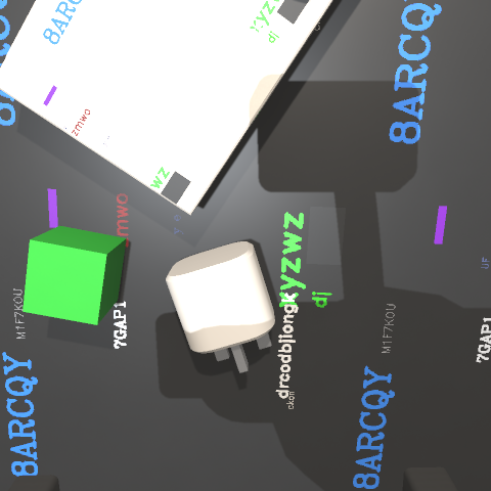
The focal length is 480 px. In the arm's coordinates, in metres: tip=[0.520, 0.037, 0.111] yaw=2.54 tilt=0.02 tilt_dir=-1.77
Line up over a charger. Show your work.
Charger: at (222, 301)
Where the gripper would land: (241, 318)
Gap right in the image ≈ -0.008 m
Gap up in the image ≈ 0.008 m
Image right, in the arm's axes = (cos(yaw), sin(yaw)) = (cos(2.54), sin(2.54)) = (-0.824, 0.566)
Image up, in the arm's axes = (-sin(yaw), cos(yaw)) = (-0.566, -0.824)
Move = gap right × image right + gap up × image up = -0.008 × (-0.824, 0.566) + 0.008 × (-0.566, -0.824) = (0.002, -0.011) m
New position = tip + move = (0.520, 0.037) + (0.002, -0.011) = (0.522, 0.026) m
Distance to move = √(0.002² + (-0.011)²) = 0.011 m
Lined up already (within 0.02 m)? 0.011 < 0.02, so yes
